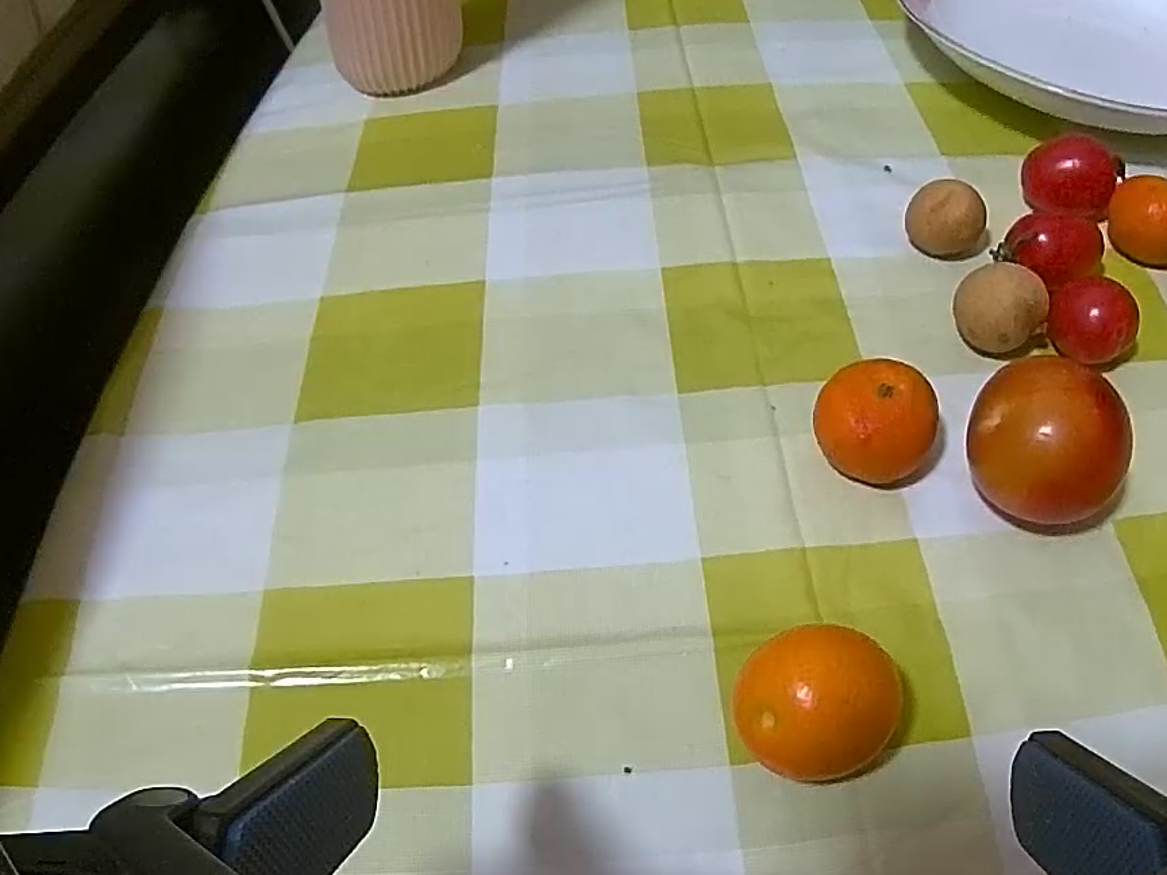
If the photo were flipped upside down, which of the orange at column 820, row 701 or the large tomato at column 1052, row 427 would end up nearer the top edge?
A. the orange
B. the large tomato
A. the orange
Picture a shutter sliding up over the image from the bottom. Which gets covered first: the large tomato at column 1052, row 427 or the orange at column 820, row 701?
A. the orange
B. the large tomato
A. the orange
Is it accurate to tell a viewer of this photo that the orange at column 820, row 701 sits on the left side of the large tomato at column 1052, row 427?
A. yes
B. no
A. yes
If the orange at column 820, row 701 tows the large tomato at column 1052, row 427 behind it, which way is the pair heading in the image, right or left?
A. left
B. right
A. left
